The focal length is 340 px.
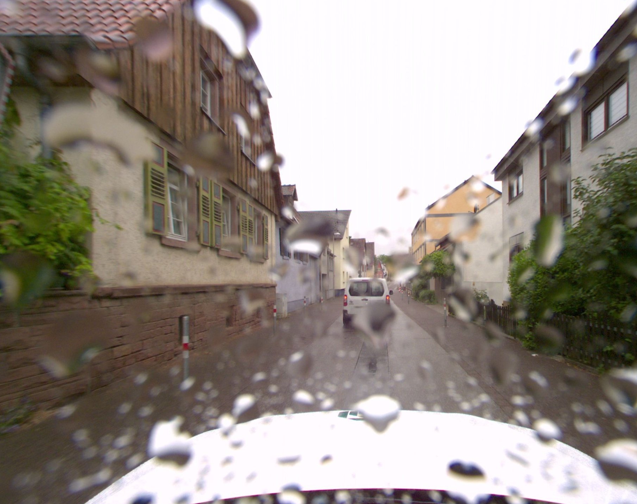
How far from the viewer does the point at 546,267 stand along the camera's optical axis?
6.17 m

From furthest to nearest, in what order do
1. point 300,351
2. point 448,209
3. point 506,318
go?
point 448,209 → point 506,318 → point 300,351

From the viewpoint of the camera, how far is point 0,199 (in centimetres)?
379

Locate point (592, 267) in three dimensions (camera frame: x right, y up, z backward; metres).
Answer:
(4.42, -0.23, -4.98)

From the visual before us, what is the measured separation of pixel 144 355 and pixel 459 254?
74.9 feet

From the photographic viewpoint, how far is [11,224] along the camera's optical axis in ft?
12.5

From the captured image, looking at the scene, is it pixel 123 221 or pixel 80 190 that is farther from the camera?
pixel 123 221

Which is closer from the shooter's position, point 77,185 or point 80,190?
point 77,185

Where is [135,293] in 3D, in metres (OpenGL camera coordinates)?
(-2.65, -0.63, -5.40)

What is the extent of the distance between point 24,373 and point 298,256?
16.5 metres

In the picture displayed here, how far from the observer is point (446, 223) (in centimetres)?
3666

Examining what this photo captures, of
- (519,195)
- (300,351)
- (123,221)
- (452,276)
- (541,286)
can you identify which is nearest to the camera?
(123,221)

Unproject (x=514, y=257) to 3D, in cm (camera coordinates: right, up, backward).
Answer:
(459, -12, -749)

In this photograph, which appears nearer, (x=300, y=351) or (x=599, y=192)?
(x=599, y=192)

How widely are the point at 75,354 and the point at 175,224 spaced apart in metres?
3.35

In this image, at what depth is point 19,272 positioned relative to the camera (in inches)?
148

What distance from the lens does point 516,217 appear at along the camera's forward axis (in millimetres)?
13021

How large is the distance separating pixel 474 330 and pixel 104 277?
9234 millimetres

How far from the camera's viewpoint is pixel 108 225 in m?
5.02

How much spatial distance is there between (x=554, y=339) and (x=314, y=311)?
13175mm

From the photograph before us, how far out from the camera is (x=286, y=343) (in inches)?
329

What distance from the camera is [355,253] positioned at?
2516 inches

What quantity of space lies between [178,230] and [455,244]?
22514mm
